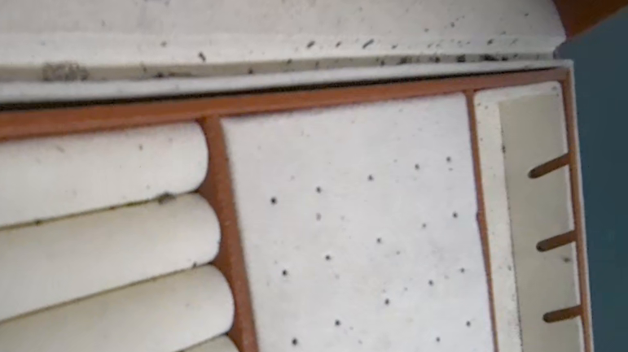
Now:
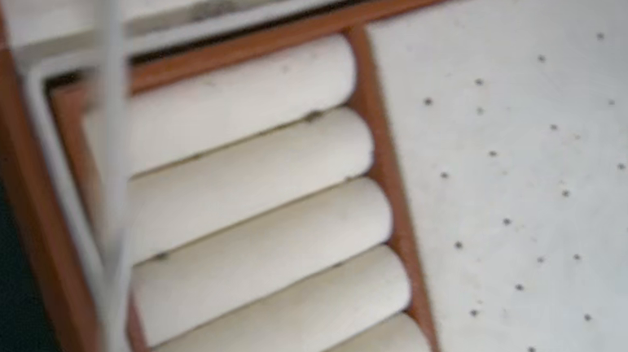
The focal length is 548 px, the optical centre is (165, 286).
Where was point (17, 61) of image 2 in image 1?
moved
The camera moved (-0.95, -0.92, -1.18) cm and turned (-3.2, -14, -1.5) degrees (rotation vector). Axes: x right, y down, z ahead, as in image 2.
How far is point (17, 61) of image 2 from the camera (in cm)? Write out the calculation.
In image 1: it moved, so can't triangulate
Estimated depth ≈ 8.5 cm
